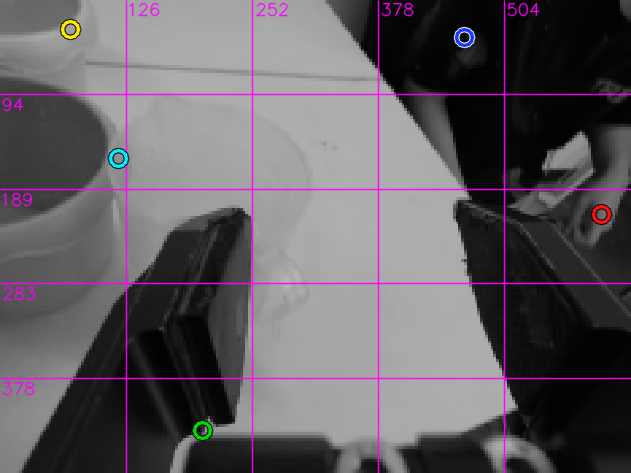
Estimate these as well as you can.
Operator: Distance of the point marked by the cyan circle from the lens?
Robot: 16.5 cm
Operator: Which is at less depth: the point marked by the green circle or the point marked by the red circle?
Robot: the point marked by the green circle
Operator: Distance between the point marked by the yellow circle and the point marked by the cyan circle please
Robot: 12.6 cm
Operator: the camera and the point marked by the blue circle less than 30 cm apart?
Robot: no
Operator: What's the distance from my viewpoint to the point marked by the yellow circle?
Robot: 22.8 cm
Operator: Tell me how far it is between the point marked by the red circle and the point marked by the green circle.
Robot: 100.1 cm
